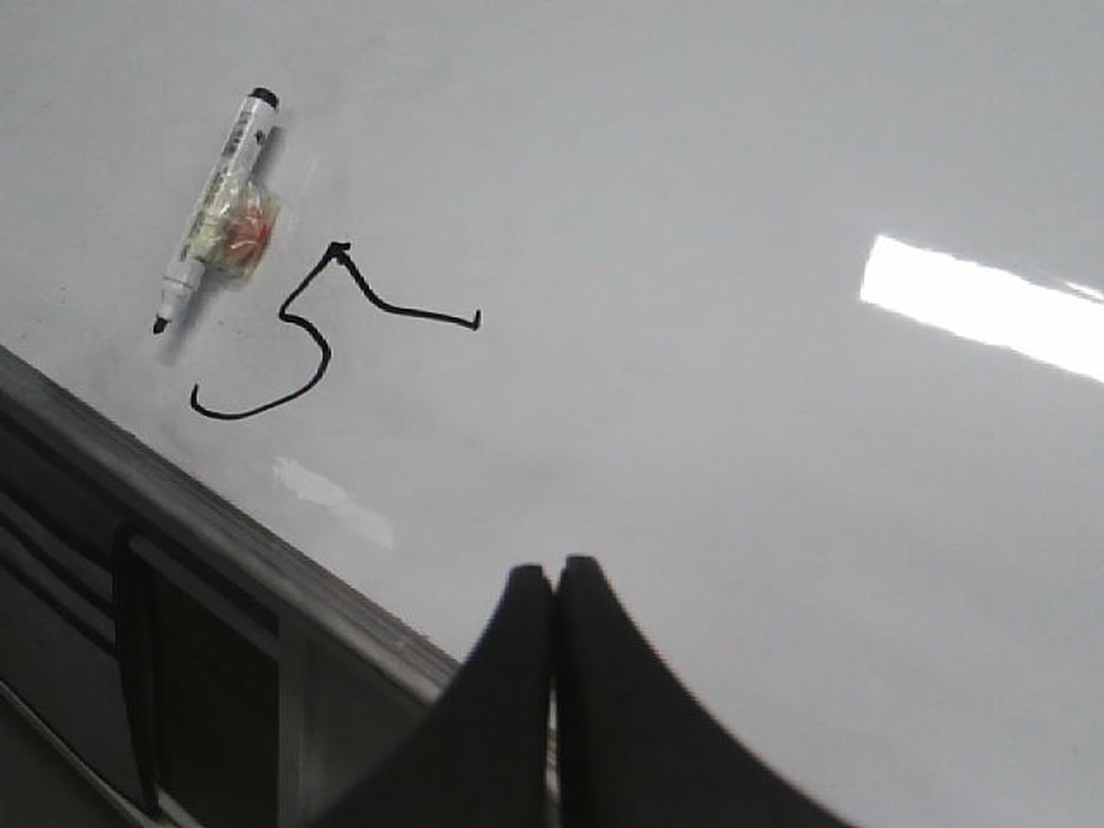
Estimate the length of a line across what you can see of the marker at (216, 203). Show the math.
Real size ≈ 13.1 cm
Opposite edges: (158, 332), (268, 92)
Size in the image = √((268 - 158)² + (332 - 92)²) = 264 px
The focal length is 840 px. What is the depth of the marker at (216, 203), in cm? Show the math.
Depth = focal length · real size / size in the image = 840 · 13.1 / 264 = 41.7 cm
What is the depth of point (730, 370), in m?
0.322
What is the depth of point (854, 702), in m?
0.275
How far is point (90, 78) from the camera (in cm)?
49.3
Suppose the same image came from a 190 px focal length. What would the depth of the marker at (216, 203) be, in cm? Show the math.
Depth = focal length · real size / size in the image = 190 · 13.1 / 264 = 9.4 cm
